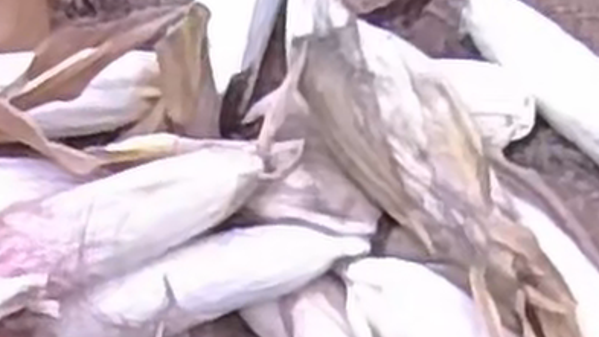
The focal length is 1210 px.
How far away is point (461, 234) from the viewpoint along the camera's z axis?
2.300 feet

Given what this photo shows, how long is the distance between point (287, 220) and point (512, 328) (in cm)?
15.3

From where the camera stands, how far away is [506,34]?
82.7 cm

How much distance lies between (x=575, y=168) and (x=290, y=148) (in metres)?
0.203

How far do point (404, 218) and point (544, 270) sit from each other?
0.087 meters

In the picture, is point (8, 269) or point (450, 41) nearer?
point (8, 269)

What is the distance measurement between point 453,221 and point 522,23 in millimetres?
189

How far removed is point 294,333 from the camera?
2.457ft

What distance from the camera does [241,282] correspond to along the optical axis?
743 millimetres

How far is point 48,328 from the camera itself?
74.6 centimetres

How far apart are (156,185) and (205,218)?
0.035m

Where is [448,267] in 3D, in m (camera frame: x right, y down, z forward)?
(0.089, 0.059, 0.724)

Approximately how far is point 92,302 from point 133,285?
2.6 centimetres

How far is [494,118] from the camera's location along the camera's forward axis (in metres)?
0.776

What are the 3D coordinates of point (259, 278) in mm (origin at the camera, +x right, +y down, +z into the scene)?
(-24, 67, 742)

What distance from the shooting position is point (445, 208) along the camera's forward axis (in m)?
0.706

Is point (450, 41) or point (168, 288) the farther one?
point (450, 41)

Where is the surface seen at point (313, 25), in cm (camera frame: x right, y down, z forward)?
(0.9, -9.1, 76.2)

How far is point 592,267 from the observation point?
29.65 inches

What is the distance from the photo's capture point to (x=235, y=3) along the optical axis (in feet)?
2.916

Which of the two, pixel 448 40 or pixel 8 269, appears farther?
pixel 448 40
